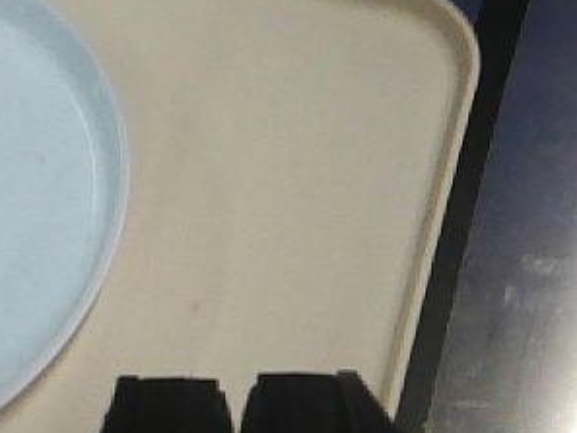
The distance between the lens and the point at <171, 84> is 33.7 centimetres.
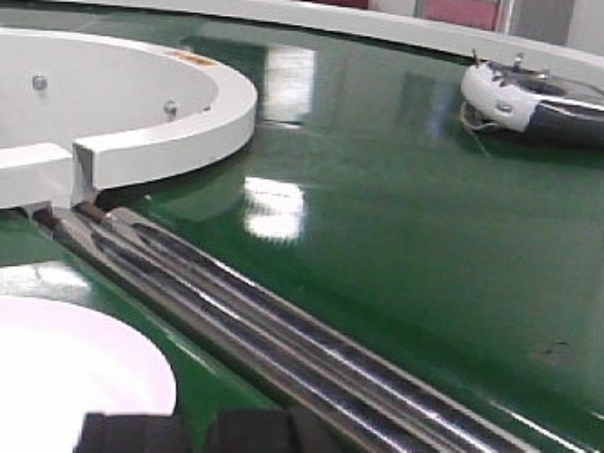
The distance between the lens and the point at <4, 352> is 44.3 centimetres.
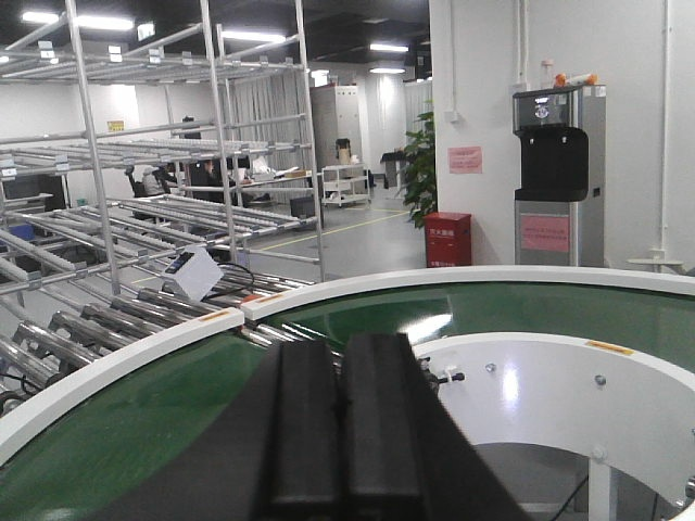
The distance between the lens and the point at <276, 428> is 8.8 centimetres.
